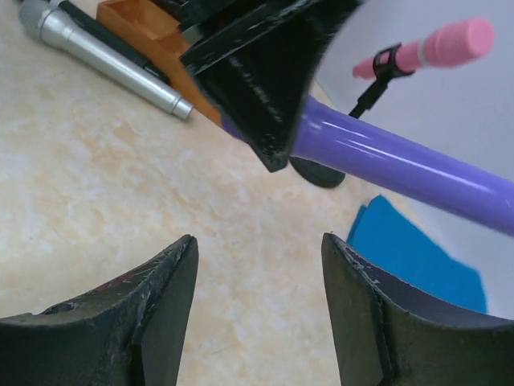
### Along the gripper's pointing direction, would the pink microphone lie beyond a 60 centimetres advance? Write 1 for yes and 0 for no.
0

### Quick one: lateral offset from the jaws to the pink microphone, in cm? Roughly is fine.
Right: 20 centimetres

